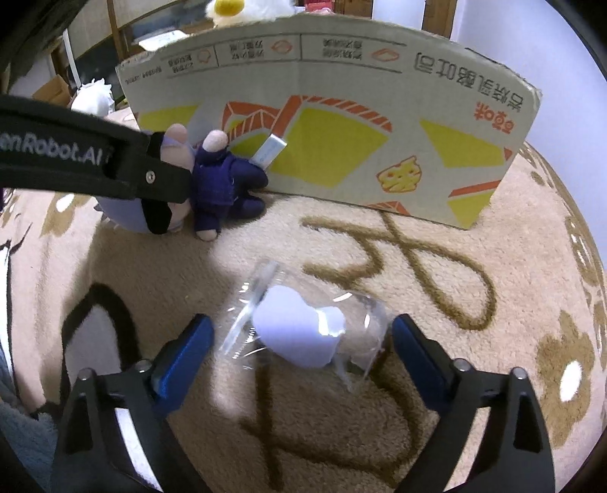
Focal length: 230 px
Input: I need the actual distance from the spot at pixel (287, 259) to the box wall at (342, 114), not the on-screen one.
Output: about 9.0 centimeters
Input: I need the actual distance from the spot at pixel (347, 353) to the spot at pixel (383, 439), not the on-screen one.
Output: about 5.6 centimeters
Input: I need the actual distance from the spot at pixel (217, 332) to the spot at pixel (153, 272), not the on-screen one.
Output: about 6.5 centimeters
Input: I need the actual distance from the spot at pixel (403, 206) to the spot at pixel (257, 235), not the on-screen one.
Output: about 10.1 centimeters
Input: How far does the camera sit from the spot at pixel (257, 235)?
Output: about 15.2 centimeters
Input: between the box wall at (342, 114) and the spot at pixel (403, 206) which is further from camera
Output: the spot at pixel (403, 206)
